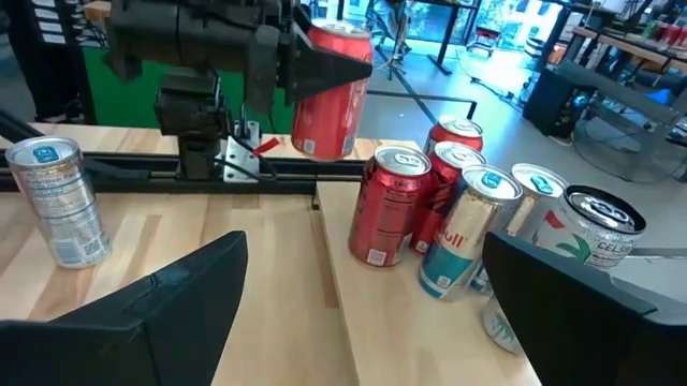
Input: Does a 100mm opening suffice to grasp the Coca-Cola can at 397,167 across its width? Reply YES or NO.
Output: YES
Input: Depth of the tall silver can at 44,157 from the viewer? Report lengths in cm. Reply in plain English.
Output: In this image, the depth of the tall silver can at 44,157 is roughly 30.6cm.
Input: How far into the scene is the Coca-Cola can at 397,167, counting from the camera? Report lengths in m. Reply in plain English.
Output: Relative to the camera, the Coca-Cola can at 397,167 sits at a depth of 0.313m.
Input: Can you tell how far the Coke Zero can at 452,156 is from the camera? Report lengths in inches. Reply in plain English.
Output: From the viewpoint of this photo, the Coke Zero can at 452,156 is 13.7in away.
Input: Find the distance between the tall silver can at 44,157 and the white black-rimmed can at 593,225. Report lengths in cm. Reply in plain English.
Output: The tall silver can at 44,157 and the white black-rimmed can at 593,225 are 44.2cm apart.
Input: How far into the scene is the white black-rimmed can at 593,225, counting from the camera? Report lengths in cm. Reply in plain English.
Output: The white black-rimmed can at 593,225 appears at a camera distance of 23.1cm.
